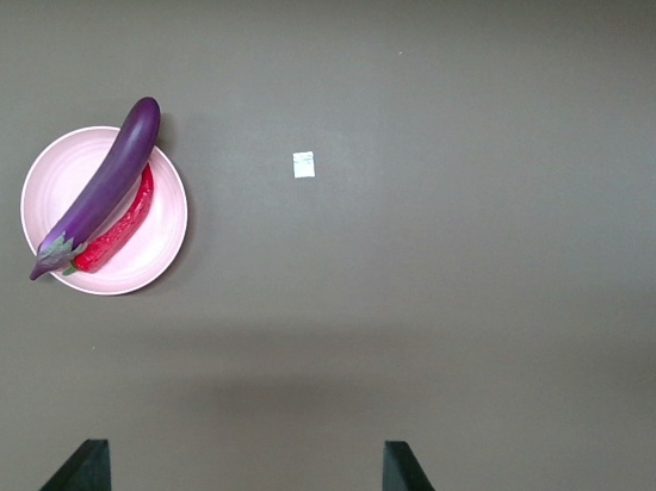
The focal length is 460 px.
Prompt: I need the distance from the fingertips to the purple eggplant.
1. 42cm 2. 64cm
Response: 1

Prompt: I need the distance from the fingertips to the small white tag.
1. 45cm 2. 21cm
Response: 1

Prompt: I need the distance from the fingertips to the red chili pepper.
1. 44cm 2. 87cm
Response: 1

